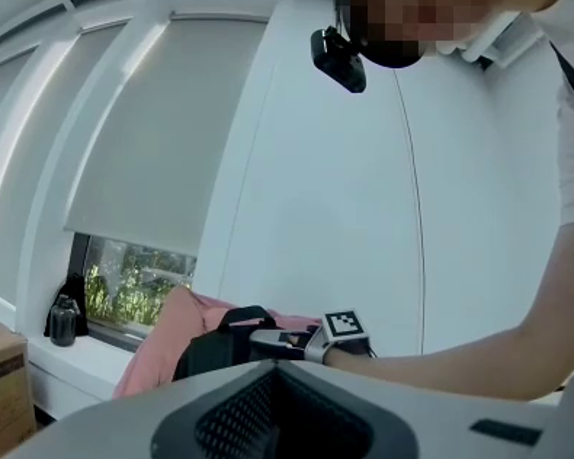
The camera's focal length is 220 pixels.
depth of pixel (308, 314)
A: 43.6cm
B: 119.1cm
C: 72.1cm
C
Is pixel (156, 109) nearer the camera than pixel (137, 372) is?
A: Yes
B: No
B
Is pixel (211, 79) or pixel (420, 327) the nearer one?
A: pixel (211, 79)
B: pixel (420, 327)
B
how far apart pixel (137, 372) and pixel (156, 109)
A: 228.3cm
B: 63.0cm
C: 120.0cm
C
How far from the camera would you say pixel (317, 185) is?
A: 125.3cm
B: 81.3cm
B
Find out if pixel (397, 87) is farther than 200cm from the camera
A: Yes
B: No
B
